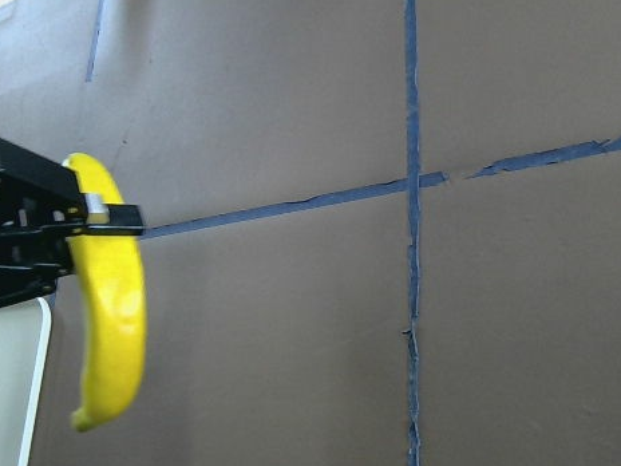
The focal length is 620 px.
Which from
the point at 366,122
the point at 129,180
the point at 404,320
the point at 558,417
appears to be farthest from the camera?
the point at 129,180

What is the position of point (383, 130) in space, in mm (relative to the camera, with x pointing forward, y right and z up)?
(490, 57, 80)

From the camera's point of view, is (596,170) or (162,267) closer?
(596,170)

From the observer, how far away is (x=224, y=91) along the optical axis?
23.65 inches

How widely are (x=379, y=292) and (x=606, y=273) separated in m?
0.150

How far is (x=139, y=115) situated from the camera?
656 mm

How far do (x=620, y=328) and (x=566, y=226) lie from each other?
0.234 feet

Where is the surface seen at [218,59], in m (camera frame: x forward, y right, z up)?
(0.619, -0.090, 0.170)

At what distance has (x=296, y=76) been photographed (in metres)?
0.557

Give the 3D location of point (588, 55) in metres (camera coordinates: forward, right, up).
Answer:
(0.422, 0.187, 0.119)

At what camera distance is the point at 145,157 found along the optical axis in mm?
632

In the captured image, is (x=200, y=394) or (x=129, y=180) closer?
(x=200, y=394)

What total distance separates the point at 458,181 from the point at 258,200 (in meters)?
0.176

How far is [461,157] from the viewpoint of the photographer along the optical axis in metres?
0.448

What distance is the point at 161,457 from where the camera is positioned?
0.503 meters

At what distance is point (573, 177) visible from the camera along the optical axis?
1.316ft

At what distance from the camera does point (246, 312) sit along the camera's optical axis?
50.4 centimetres

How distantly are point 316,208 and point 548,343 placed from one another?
20.7cm

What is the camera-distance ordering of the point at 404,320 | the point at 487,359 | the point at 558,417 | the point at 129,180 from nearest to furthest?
the point at 558,417, the point at 487,359, the point at 404,320, the point at 129,180

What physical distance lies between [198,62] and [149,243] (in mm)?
191

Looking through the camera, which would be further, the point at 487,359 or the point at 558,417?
the point at 487,359

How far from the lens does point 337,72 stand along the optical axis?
533 mm

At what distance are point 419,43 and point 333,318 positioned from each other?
228 millimetres
